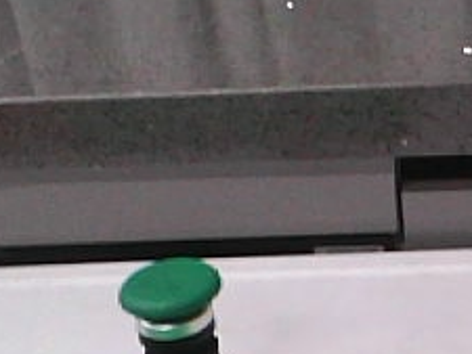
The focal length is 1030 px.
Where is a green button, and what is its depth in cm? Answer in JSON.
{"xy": [168, 290], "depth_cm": 38.2}
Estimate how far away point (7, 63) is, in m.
0.584
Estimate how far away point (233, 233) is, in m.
0.571
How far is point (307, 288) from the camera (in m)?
0.530
